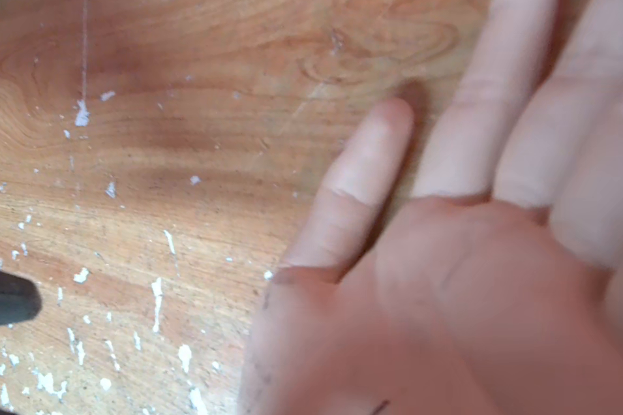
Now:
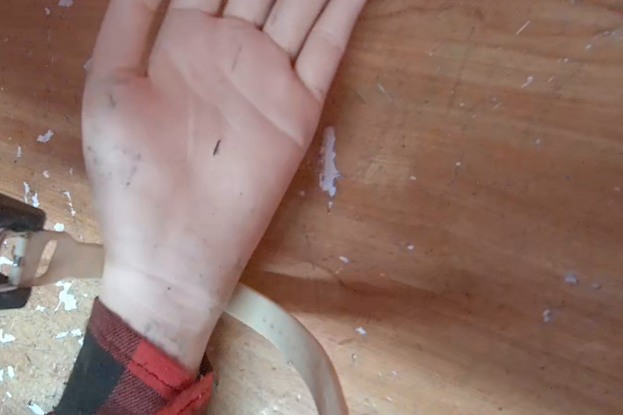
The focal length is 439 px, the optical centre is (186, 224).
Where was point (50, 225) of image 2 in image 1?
[97, 381]
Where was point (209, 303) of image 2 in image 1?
moved
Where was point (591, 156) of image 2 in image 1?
out of view
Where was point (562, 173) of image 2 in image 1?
out of view
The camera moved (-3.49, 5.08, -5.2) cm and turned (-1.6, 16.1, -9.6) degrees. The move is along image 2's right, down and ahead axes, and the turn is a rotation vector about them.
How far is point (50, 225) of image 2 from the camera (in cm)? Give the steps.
Match in image 1: (97, 381)
Lens distortion: small, but non-square pixels can throw off triangulation
Depth ≈ 24.2 cm
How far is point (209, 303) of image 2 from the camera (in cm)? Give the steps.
Match in image 1: it moved, so can't triangulate
Depth ≈ 16.0 cm
